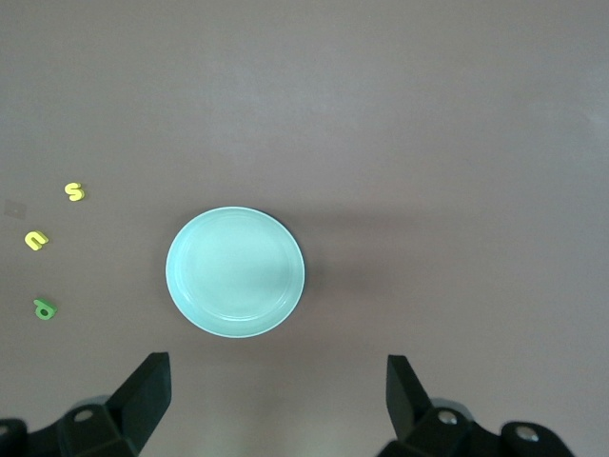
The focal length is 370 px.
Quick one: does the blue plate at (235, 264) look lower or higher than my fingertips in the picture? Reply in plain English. The blue plate at (235, 264) is higher in the picture.
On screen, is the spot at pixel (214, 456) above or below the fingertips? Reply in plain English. The spot at pixel (214, 456) appears below the fingertips in the image.
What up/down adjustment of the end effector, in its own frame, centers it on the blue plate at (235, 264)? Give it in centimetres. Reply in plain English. The up/down move of the end effector in its own frame that lines it up with the blue plate at (235, 264) is 3.5 cm down.
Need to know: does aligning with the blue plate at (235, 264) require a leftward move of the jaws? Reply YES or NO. YES
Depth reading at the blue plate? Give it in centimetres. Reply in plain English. The camera sees the blue plate at a depth of 54.7 cm.
